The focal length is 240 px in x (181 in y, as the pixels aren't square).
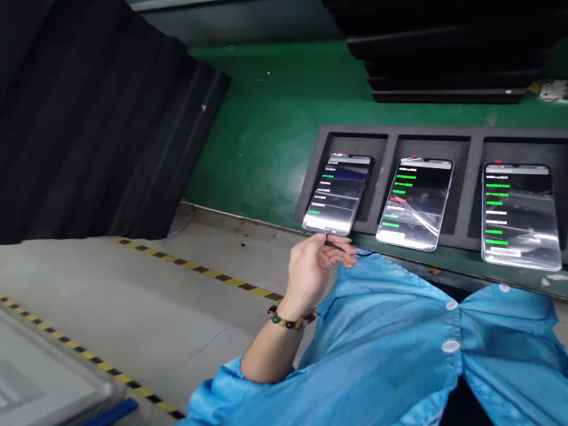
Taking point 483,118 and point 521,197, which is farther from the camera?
point 483,118

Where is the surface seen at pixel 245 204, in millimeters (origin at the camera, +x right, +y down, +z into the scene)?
(-70, -24, 491)

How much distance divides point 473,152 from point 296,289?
0.332 m

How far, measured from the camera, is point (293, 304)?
32.5cm

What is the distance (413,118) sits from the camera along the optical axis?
12.75 inches

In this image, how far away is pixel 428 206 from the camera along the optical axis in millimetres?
278

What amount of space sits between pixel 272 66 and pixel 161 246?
175.7 centimetres

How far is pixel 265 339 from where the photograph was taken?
1.090 feet

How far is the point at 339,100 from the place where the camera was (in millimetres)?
403

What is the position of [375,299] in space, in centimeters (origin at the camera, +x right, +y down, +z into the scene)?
(16.2, 20.8, 42.4)

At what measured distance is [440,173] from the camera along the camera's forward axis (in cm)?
27.9

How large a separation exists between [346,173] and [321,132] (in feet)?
0.351

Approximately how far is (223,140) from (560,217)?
594mm

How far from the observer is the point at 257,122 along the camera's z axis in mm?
491

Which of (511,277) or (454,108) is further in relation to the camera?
(454,108)

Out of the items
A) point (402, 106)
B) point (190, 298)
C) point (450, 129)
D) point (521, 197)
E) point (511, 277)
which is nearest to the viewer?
point (521, 197)

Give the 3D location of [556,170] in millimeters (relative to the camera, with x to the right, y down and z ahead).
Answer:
(329, -65, 206)

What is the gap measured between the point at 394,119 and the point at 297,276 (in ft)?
1.145

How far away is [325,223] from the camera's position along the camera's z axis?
35.4cm

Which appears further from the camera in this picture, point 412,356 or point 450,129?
point 450,129

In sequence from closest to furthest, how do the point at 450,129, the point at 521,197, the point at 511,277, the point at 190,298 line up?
1. the point at 521,197
2. the point at 511,277
3. the point at 450,129
4. the point at 190,298

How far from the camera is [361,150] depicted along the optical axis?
0.353m

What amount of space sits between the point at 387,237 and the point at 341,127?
0.817 ft
